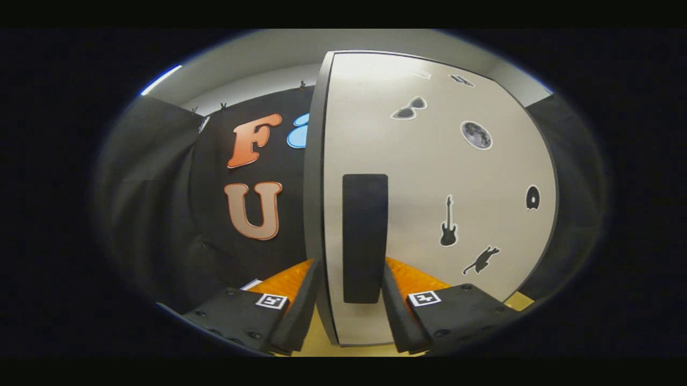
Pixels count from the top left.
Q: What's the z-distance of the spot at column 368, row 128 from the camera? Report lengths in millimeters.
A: 181 millimeters, roughly.
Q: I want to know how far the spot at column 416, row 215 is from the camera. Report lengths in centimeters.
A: Roughly 16.0 centimeters.
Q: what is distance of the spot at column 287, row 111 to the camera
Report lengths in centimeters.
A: Close to 71.6 centimeters.
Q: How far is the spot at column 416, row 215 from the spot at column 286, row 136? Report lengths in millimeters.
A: Roughly 636 millimeters.
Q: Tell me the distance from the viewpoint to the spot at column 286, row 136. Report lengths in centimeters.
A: That's 66.0 centimeters.
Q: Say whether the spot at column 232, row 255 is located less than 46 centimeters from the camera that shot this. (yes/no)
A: No
